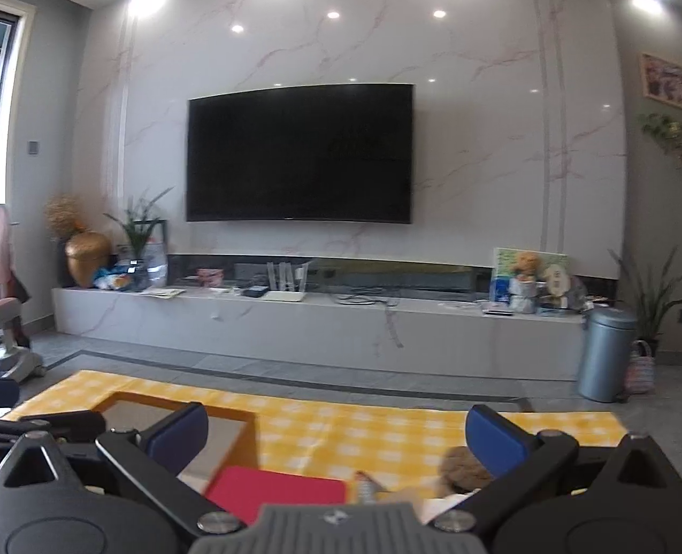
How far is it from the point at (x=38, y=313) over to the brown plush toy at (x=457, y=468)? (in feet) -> 8.8 ft
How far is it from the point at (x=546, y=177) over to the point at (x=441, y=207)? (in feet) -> 1.9 ft
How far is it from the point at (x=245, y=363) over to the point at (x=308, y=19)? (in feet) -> 5.9 ft
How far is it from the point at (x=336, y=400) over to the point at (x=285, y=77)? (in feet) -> 5.2 ft
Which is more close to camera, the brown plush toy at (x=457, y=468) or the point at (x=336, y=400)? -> the brown plush toy at (x=457, y=468)
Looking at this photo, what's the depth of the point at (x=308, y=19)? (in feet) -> 5.9 ft
